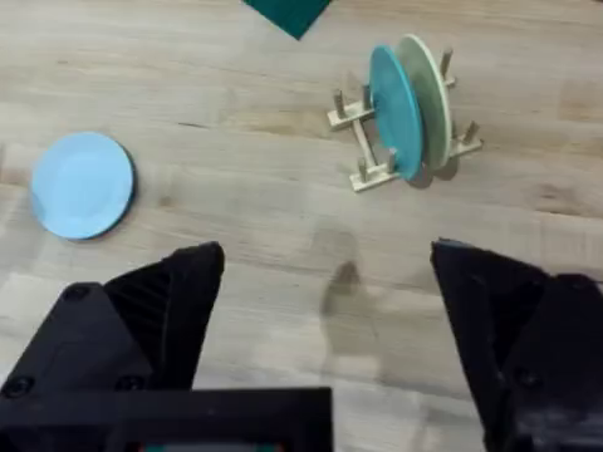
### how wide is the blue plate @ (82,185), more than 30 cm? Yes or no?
no

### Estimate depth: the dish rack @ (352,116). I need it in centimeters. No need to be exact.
around 45 cm

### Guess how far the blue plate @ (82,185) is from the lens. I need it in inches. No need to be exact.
around 19 in

